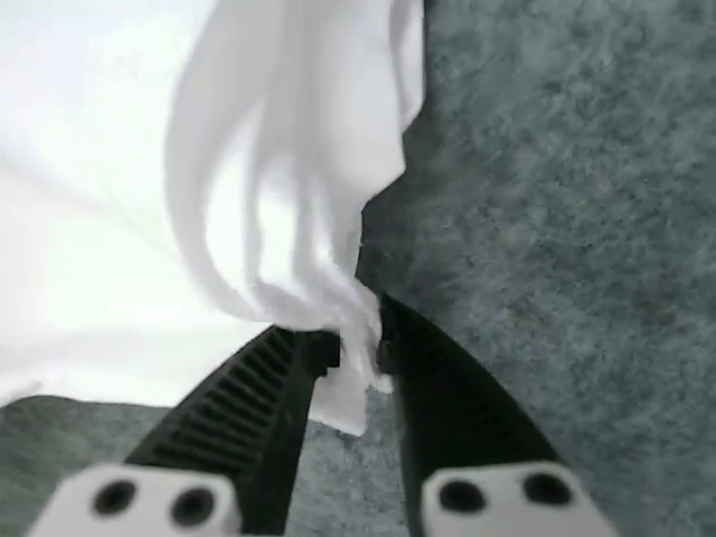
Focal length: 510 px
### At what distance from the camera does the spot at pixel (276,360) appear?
About 10.8cm.

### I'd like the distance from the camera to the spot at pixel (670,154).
About 12.2cm.

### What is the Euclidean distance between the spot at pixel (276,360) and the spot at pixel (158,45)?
About 6.7cm.

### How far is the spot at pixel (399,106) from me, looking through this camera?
About 11.6cm.

